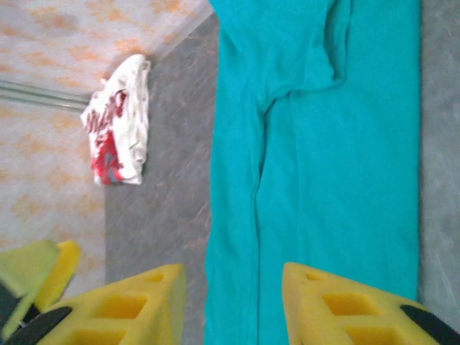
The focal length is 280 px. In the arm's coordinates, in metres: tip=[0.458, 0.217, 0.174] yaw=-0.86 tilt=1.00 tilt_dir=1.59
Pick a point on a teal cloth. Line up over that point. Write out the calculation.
Teal cloth: at (315, 157)
Going straight down, the gripper lands at: (404, 237)
Offset right in the image ≈ -0.064 m
Offset up in the image ≈ 0.062 m
Image right, in the arm's axes = (cos(yaw), sin(yaw)) = (cos(-0.86), sin(-0.86)) = (0.652, -0.758)
Image up, in the arm's axes = (-sin(yaw), cos(yaw)) = (0.758, 0.652)
Move = offset right × image right + offset up × image up = -0.064 × (0.652, -0.758) + 0.062 × (0.758, 0.652) = (0.005, 0.089) m
Goal = tip + move = (0.458, 0.217) + (0.005, 0.089) = (0.463, 0.306) m
Length of the move = √(0.005² + 0.089²) = 0.089 m
Lined up already (within 0.02 m)? 0.089 ≥ 0.02, so no
